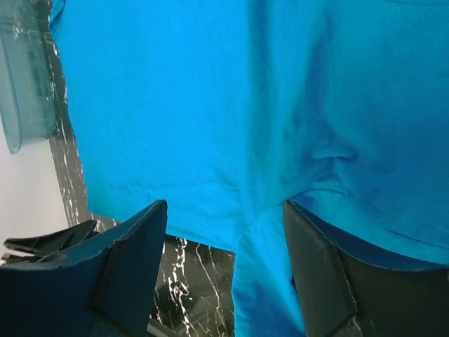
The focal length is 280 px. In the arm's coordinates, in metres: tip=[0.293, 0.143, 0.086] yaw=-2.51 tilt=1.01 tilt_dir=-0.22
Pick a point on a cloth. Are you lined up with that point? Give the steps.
Cloth: at (222, 109)
Going straight down, the gripper lands at: (291, 187)
Gap right in the image: about -0.075 m
Gap up in the image: about 0.057 m
Image right, in the arm's axes = (cos(yaw), sin(yaw)) = (cos(-2.51), sin(-2.51)) = (-0.807, -0.590)
Image up, in the arm's axes = (-sin(yaw), cos(yaw)) = (0.590, -0.807)
Move = gap right * image right + gap up * image up = -0.075 * (-0.807, -0.590) + 0.057 * (0.590, -0.807) = (0.094, -0.002) m
Target = tip + move = (0.293, 0.143) + (0.094, -0.002) = (0.387, 0.141) m
Length of the move = sqrt(0.094^2 + (-0.002)^2) = 0.094 m
Lined up (within 0.02 m)? 0.094 >= 0.02, so no
